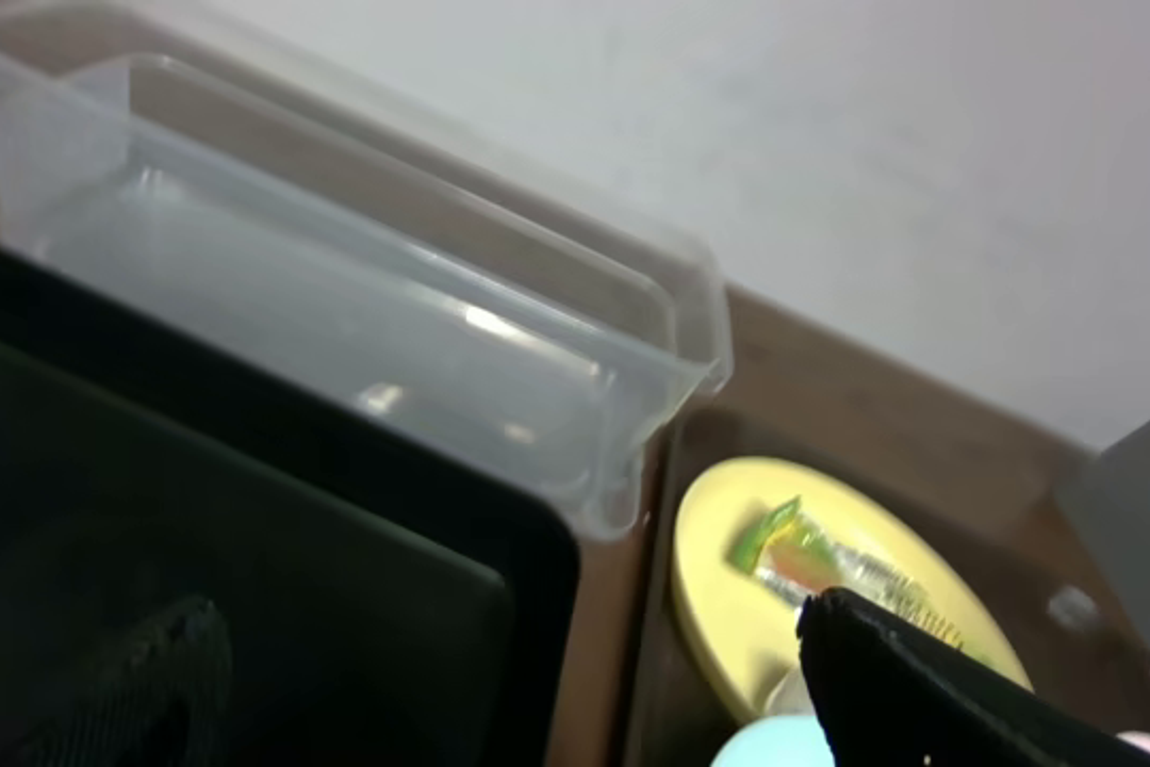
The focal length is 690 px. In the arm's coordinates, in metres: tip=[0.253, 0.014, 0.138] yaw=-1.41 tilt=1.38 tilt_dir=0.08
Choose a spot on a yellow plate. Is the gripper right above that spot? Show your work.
Yellow plate: at (733, 616)
Where the gripper would land: below the picture
Error right in the picture ≈ 0.165 m
Error up in the picture ≈ 0.125 m
Picture right, in the arm's axes = (cos(yaw), sin(yaw)) = (cos(-1.41), sin(-1.41)) = (0.160, -0.987)
Picture up, in the arm's axes = (-sin(yaw), cos(yaw)) = (0.987, 0.160)
Move = error right × picture right + error up × picture up = 0.165 × (0.160, -0.987) + 0.125 × (0.987, 0.160) = (0.150, -0.143) m
Target = tip + move = (0.253, 0.014) + (0.150, -0.143) = (0.403, -0.129) m
Length of the move = √(0.150² + (-0.143)²) = 0.207 m
Lined up (within 0.02 m)? 0.207 ≥ 0.02, so no
